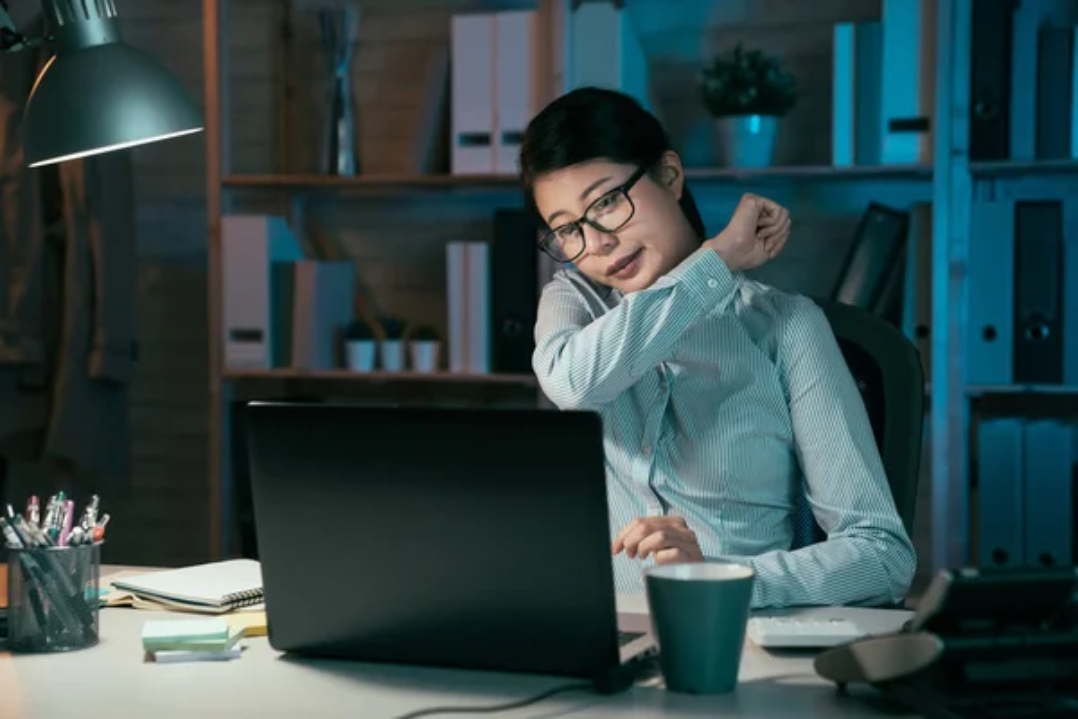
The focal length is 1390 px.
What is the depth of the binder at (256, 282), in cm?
325.6
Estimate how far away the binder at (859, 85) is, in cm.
296.9
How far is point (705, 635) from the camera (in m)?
1.10
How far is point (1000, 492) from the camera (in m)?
2.92
